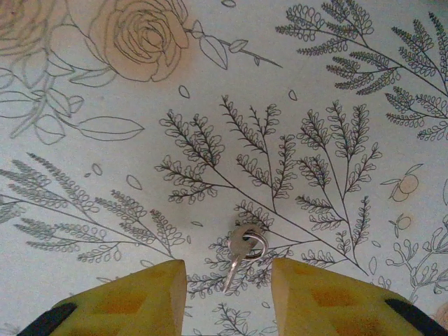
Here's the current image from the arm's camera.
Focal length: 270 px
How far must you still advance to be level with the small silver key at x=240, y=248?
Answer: around 2.1 centimetres
